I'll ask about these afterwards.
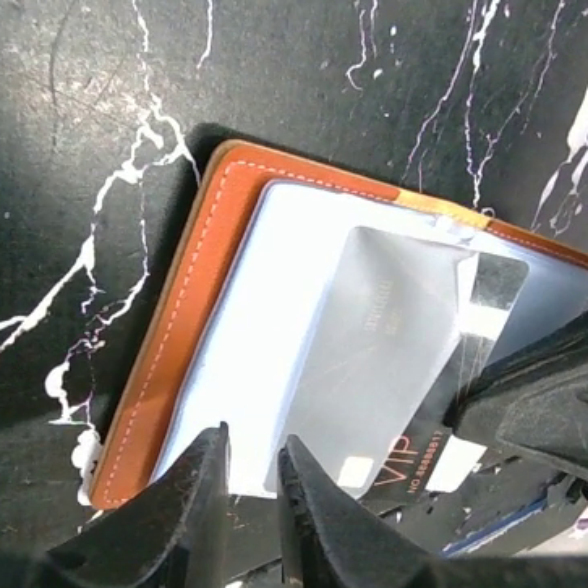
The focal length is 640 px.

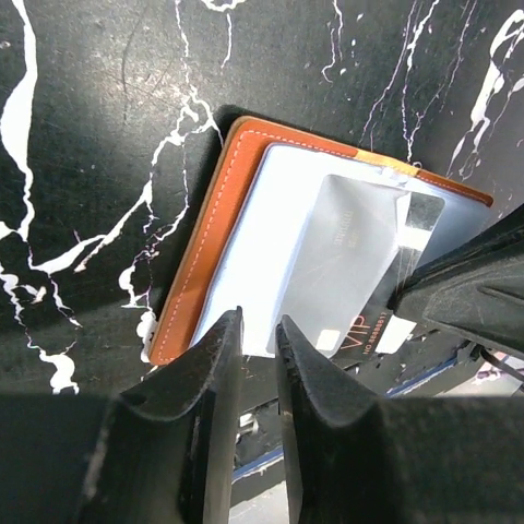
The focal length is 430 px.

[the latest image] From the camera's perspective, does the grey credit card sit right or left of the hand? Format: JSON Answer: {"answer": "right"}
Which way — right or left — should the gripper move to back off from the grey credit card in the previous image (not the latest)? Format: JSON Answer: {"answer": "left"}
